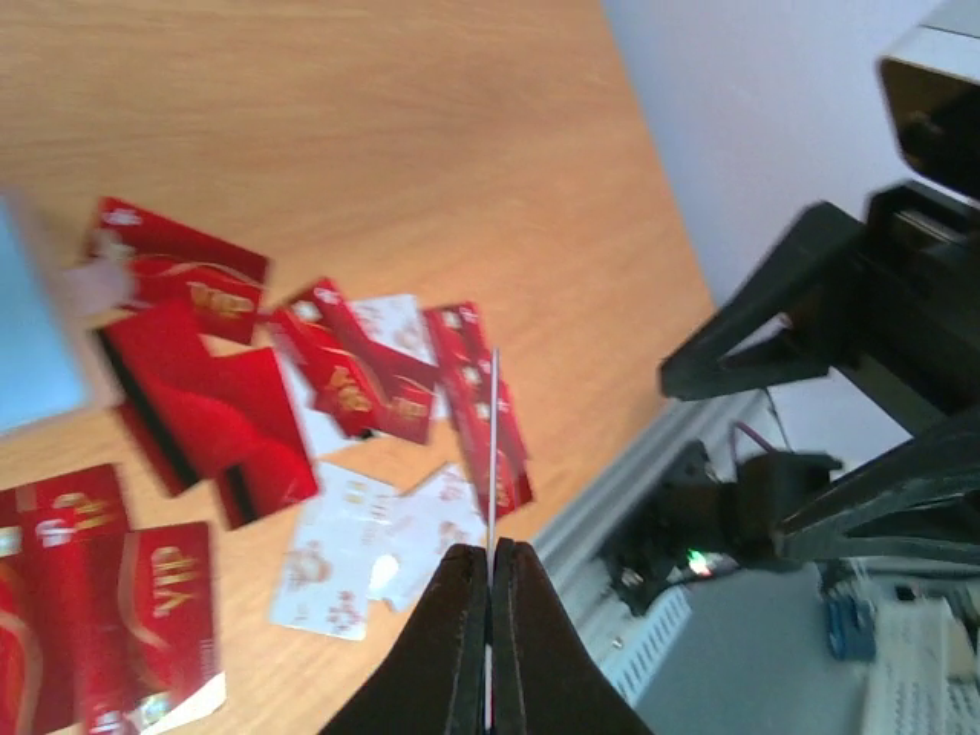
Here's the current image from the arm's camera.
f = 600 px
Facing the lens head-on, would the red credit card located at (175,261) be off to your right or left?
Right
In the camera image, which way does the gripper travel when it goes straight from the white VIP card located at (339,539) over to the red credit card located at (175,261): right or left?
Left
If you had to point to where the white VIP card located at (339,539) isn't, would you point left or right of centre?
Right
